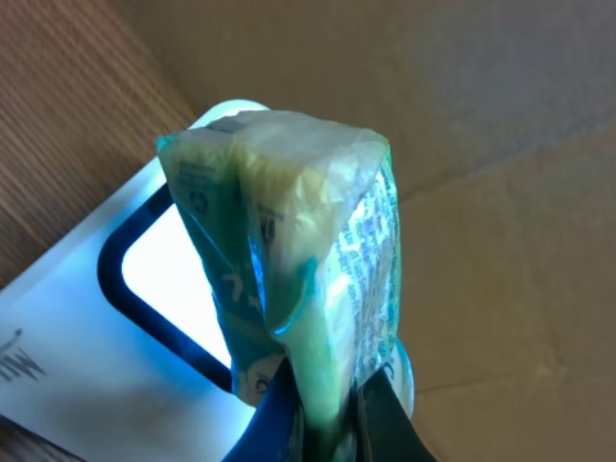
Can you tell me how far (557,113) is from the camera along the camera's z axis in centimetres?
18.3

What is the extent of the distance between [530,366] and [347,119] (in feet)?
0.653

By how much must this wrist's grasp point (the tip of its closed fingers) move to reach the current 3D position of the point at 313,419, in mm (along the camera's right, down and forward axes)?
(-7, -1, -21)

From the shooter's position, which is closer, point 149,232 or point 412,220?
point 149,232

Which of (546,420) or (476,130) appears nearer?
(476,130)

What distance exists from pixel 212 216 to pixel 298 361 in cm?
3.1

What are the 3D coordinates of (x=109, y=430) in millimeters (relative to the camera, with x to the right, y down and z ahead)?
(-63, 64, 138)

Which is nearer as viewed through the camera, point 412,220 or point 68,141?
point 68,141

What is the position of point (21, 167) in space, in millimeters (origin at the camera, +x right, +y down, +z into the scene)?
(-117, -26, 180)

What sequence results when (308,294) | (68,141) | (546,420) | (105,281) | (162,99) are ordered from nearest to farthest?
(308,294) → (105,281) → (68,141) → (162,99) → (546,420)

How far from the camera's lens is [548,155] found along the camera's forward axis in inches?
7.65

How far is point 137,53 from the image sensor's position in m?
0.245

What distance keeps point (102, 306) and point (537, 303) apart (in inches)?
8.93

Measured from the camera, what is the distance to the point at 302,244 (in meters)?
0.066

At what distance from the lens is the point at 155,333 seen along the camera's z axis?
128mm

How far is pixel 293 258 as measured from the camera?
6.7 cm

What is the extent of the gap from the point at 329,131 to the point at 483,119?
150 mm

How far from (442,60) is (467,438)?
28.8 cm

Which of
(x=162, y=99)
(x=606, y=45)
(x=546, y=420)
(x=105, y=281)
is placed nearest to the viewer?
(x=105, y=281)

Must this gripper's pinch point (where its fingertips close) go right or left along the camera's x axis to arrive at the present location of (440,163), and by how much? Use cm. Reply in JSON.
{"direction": "right", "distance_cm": 6.4}

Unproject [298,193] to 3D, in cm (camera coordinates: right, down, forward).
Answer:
(-0.1, -0.6, 6.5)

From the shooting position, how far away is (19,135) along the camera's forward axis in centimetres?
18.4

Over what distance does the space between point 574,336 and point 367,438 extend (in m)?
0.234

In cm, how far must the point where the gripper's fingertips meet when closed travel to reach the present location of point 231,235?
4.3

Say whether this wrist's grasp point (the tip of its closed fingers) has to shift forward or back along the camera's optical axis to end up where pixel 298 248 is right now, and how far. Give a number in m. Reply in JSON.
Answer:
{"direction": "back", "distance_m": 0.028}

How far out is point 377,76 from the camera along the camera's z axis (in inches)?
8.39

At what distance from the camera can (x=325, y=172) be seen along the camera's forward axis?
6.7 cm
